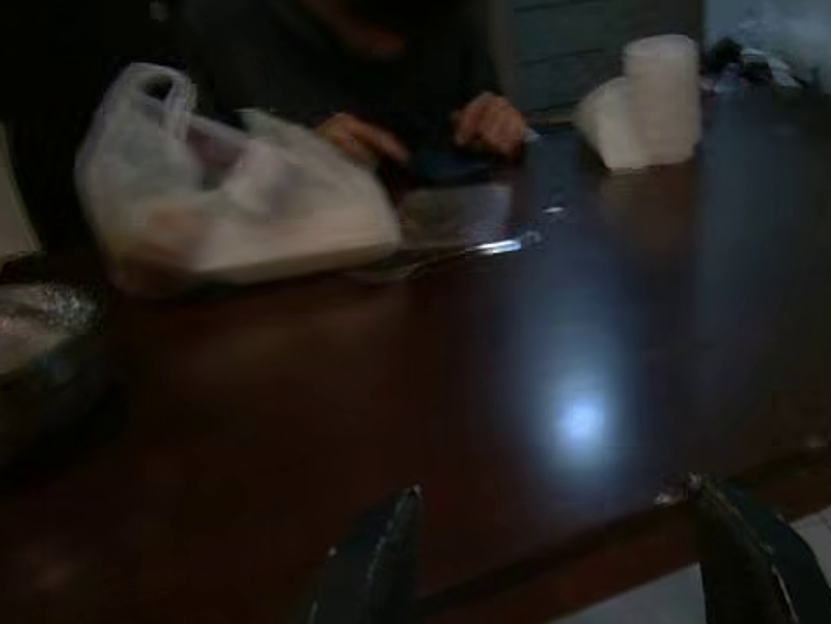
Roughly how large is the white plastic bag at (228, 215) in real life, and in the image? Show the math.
Physical span: about 24.6 cm
Endpoints: (81, 148), (340, 266)
Span in the image = sqrt((340 - 81)^2 + (266 - 148)^2) = 285 px
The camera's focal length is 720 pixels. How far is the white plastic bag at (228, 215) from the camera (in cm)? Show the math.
Depth = focal length * physical span / span in the image = 720 * 24.6 / 285 = 62.1 cm
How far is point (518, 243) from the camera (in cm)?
61.3
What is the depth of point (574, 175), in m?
0.769
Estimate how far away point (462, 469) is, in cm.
35.2
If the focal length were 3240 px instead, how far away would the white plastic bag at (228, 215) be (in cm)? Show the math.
Depth = focal length * physical span / span in the image = 3240 * 24.6 / 285 = 279.7 cm
